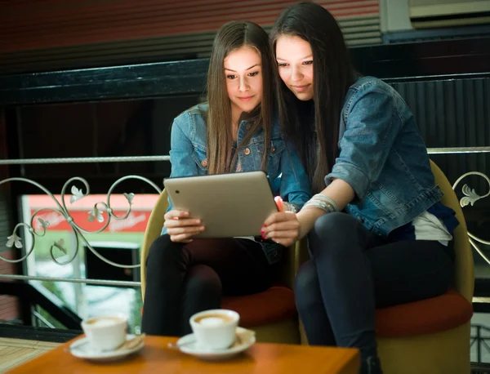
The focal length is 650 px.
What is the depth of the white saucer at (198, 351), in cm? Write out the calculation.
Endpoints: (178, 349), (256, 338)
Physical size ≈ 13.2 cm
Apparent size = √((256 − 178)² + (349 − 338)²) = 79 px
Depth = focal length × physical size ÷ apparent size = 650 × 13.2 ÷ 79 = 108.6 cm
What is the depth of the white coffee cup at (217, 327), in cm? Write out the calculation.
Endpoints: (189, 323), (238, 323)
Physical size ≈ 8.1 cm
Apparent size = 238 − 189 = 49 px
Depth = focal length × physical size ÷ apparent size = 650 × 8.1 ÷ 49 = 107.4 cm
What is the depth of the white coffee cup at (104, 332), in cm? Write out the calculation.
Endpoints: (81, 325), (127, 325)
Physical size ≈ 7.9 cm
Apparent size = 127 − 81 = 46 px
Depth = focal length × physical size ÷ apparent size = 650 × 7.9 ÷ 46 = 111.6 cm
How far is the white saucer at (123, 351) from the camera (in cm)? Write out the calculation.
Endpoints: (68, 350), (143, 345)
Physical size ≈ 12.8 cm
Apparent size = √((143 − 68)² + (350 − 345)²) = 75 px
Depth = focal length × physical size ÷ apparent size = 650 × 12.8 ÷ 75 = 110.9 cm
